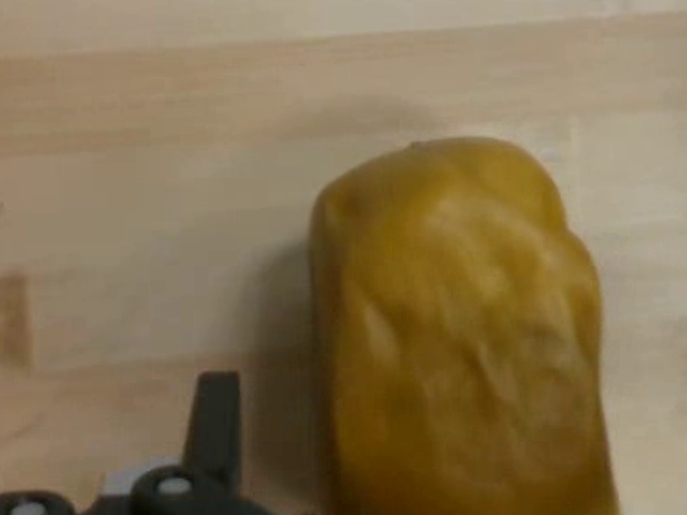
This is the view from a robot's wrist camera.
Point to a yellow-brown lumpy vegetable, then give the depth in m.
(466,347), 0.21 meters
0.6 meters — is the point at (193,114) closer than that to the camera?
yes
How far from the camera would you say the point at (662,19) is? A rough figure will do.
approximately 0.29 meters
